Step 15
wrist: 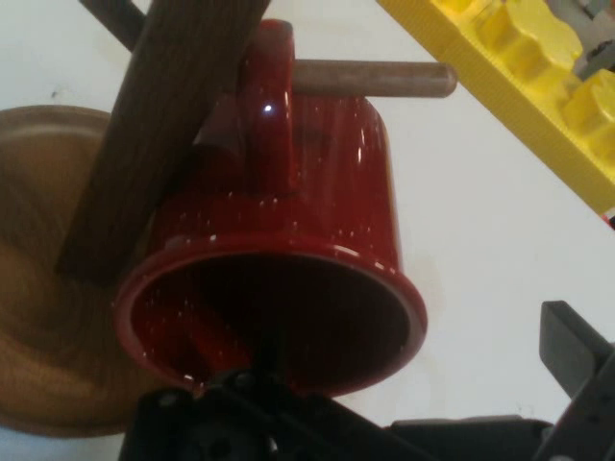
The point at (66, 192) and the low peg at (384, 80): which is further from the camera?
The point at (66, 192).
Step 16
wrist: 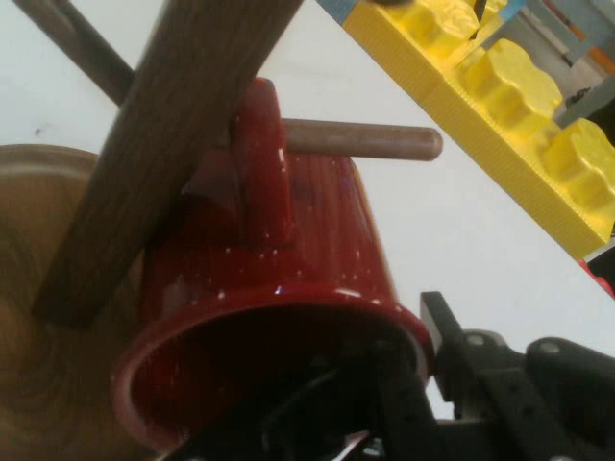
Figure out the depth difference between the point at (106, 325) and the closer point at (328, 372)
About 4.6 inches.
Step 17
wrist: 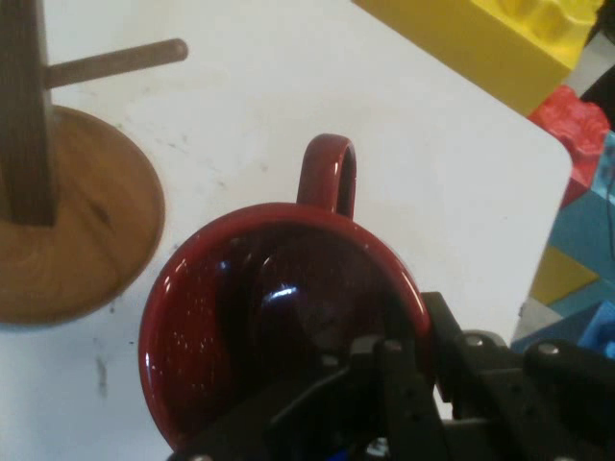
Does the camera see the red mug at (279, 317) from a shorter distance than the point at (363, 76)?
Yes.
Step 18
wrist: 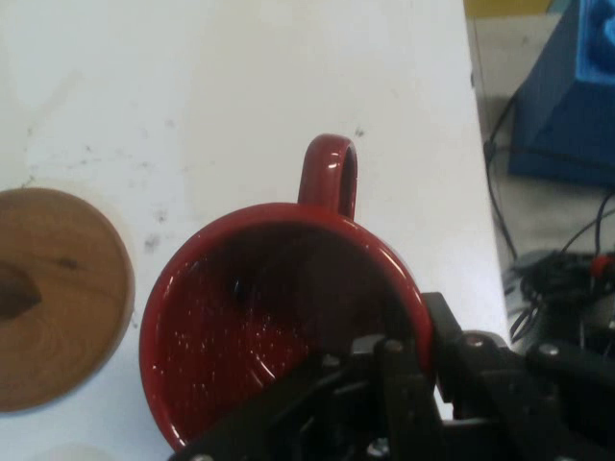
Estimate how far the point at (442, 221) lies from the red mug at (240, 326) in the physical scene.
About 8.5 inches.
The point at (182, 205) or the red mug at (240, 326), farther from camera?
The point at (182, 205).
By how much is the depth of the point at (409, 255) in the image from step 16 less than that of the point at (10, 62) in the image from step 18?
2.6 inches.
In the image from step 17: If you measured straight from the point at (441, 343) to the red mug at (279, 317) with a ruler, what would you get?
About 3.6 inches.
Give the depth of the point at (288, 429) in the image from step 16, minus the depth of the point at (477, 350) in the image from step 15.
-8.9 inches.
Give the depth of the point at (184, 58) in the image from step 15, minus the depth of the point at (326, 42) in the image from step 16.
-13.0 inches.
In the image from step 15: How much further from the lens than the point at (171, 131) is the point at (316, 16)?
About 10.8 inches.
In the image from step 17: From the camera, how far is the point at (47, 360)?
About 13.0 inches.
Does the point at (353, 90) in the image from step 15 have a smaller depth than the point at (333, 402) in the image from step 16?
No.
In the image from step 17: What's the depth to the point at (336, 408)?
About 5.2 inches.
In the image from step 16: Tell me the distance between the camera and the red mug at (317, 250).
About 5.8 inches.
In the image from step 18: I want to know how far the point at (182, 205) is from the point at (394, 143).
About 6.2 inches.
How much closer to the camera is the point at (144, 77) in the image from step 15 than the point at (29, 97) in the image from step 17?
3.8 inches.
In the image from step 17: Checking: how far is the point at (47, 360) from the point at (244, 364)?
About 6.6 inches.
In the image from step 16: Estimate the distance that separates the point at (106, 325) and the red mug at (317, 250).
About 5.3 inches.
